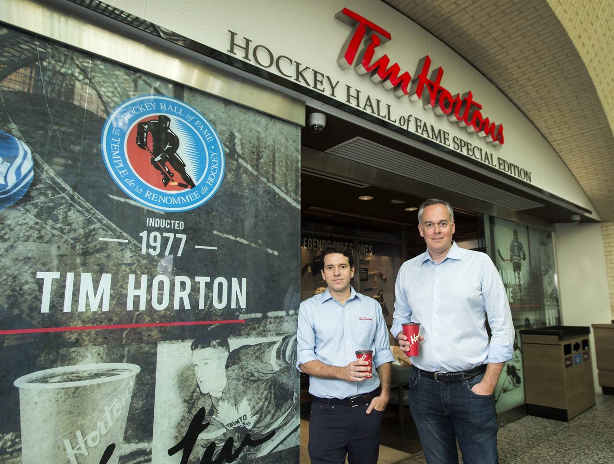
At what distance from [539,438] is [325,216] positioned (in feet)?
13.9

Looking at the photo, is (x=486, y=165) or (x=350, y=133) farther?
(x=486, y=165)

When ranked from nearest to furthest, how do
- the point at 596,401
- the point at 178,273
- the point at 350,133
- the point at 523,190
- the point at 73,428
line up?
the point at 73,428
the point at 178,273
the point at 350,133
the point at 523,190
the point at 596,401

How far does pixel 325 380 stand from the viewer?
218 cm

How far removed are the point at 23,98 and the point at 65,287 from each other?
83 centimetres

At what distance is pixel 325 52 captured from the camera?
114 inches

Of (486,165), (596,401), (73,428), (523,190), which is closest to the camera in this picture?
(73,428)

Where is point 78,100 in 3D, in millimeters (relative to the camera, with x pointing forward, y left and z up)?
(1838, 1065, 611)

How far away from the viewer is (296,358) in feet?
8.07

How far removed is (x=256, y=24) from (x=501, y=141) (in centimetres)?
346

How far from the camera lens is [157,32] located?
6.69ft

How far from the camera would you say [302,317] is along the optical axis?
230cm

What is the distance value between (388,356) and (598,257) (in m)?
6.87

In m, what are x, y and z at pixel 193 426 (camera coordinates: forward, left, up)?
(2.00, 0.57, -0.99)

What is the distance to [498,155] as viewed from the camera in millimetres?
4652

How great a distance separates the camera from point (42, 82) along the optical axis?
1.75 m

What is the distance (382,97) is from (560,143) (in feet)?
12.8

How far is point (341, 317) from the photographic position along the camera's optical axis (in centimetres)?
225

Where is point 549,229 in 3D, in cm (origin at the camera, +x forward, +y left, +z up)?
(733, -451, 5)

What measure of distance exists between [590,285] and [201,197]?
25.4ft

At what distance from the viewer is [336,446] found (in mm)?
2082

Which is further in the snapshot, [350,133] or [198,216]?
[350,133]

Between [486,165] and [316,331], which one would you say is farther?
[486,165]
